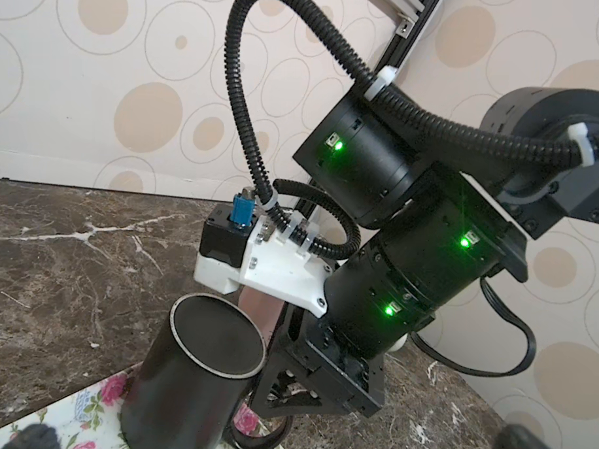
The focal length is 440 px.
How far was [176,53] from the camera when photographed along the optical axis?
0.584 metres

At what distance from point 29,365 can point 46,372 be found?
0.045 ft

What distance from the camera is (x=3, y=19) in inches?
17.06

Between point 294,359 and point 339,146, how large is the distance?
12.7 centimetres

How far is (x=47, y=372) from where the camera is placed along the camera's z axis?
338 millimetres

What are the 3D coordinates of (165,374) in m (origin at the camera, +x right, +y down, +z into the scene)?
(-0.094, 0.096, 0.304)

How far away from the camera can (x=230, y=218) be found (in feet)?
0.930

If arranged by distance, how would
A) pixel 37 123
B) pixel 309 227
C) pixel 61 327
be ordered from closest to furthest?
pixel 309 227
pixel 61 327
pixel 37 123

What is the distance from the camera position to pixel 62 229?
18.79 inches

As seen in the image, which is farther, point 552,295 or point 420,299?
point 552,295

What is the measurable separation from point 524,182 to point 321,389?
6.18 inches

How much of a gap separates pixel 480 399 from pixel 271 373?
0.513 m

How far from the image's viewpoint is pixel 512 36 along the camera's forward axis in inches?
29.44

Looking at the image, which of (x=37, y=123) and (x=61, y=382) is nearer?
(x=61, y=382)

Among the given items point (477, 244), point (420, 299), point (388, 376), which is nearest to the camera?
point (477, 244)

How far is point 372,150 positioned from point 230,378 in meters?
0.172

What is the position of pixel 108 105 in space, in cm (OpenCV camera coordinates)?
(-25.6, -14.9, 56.5)

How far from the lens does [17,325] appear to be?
356 mm

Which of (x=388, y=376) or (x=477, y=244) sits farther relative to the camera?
(x=388, y=376)

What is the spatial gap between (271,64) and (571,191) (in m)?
0.570

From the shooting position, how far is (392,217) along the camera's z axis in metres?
0.261

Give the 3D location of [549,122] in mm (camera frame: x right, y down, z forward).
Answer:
(118, -46, 214)

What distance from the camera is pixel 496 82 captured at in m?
0.763
